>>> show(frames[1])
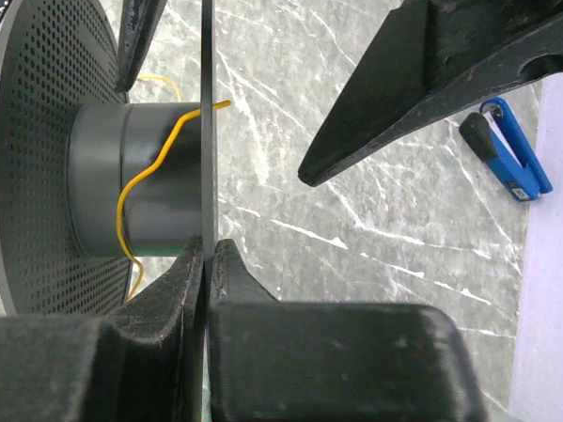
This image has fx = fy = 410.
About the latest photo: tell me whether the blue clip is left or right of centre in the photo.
right
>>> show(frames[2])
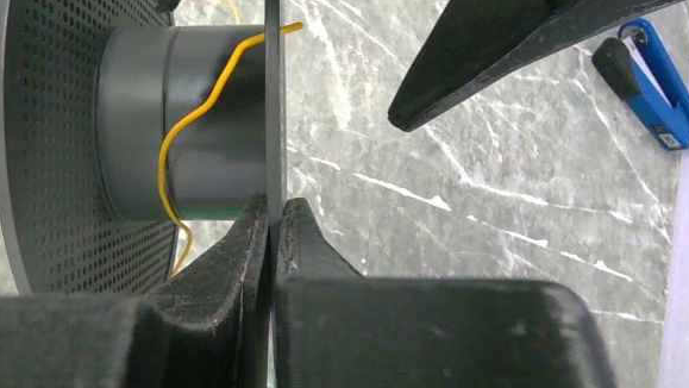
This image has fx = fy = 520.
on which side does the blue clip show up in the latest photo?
right
